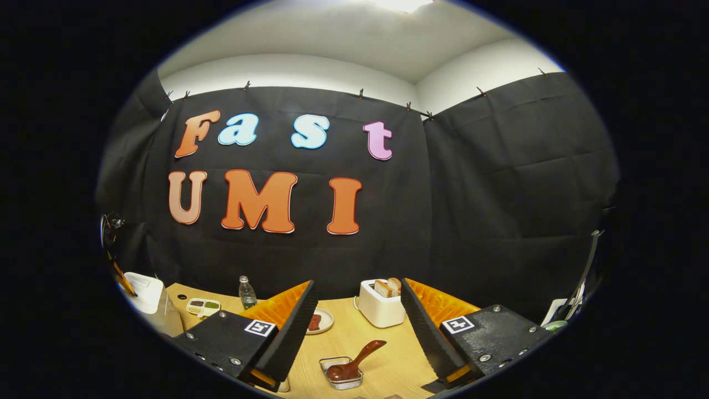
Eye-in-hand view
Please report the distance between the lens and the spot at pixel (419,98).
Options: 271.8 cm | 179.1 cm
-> 179.1 cm
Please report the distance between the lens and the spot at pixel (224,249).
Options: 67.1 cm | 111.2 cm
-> 67.1 cm
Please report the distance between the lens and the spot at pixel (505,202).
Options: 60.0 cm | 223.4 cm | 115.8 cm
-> 60.0 cm
